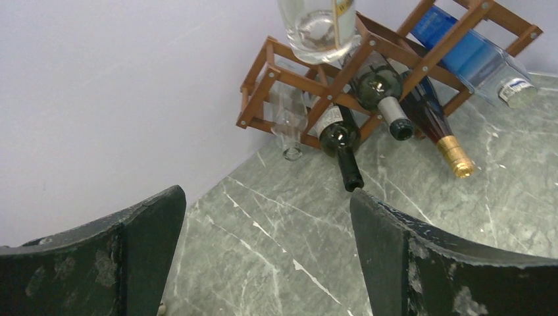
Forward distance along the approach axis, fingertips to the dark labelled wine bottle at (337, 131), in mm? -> 265 mm.
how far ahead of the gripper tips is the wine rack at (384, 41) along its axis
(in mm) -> 322 mm.
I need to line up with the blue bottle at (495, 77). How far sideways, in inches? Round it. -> Right by 11 in.
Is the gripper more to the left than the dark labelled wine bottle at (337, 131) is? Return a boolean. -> True
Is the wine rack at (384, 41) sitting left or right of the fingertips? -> Right.
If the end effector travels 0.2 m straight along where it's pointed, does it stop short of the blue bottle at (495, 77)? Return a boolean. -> True
